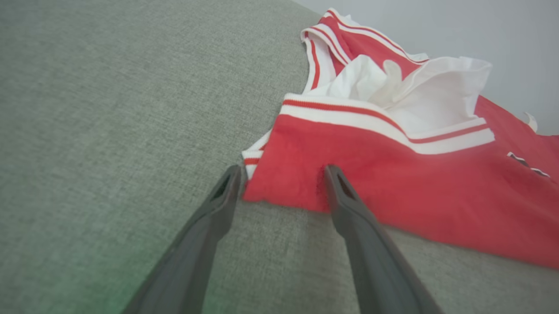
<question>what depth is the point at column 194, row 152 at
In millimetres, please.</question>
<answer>Approximately 103 mm.</answer>
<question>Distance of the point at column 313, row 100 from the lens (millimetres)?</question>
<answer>Its depth is about 124 mm.</answer>
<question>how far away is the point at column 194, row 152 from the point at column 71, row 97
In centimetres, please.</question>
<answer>It comes to 6.5 cm.</answer>
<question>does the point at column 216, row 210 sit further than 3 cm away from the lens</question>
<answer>Yes.</answer>
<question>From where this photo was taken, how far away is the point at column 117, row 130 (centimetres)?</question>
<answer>It's 9.8 cm away.</answer>
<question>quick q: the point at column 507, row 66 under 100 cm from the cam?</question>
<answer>Yes.</answer>
